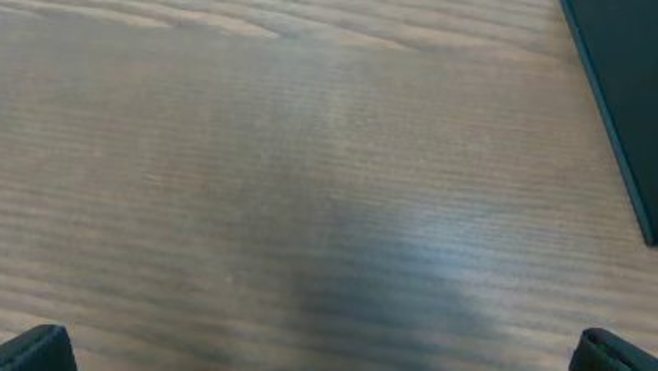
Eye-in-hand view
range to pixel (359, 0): 0.321 metres
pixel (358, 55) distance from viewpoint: 0.295 metres
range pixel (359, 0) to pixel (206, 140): 0.134 metres
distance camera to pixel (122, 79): 0.275 metres
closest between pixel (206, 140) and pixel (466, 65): Pixel (206, 140)
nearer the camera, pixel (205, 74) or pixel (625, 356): Pixel (625, 356)
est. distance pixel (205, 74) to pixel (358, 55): 0.083 metres
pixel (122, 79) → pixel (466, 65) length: 0.184 metres
